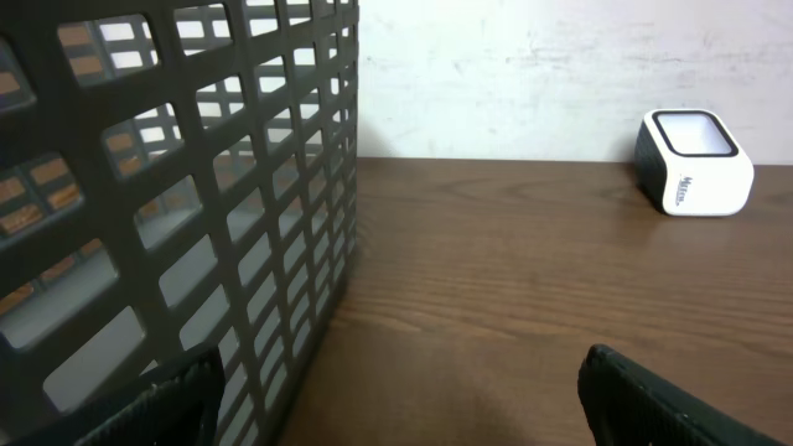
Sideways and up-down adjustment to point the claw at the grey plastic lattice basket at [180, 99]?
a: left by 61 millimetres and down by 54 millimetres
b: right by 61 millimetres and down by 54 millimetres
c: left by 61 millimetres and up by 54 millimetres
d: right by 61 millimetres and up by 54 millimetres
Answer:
c
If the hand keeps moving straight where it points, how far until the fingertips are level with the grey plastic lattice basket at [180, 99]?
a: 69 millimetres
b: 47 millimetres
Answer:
b
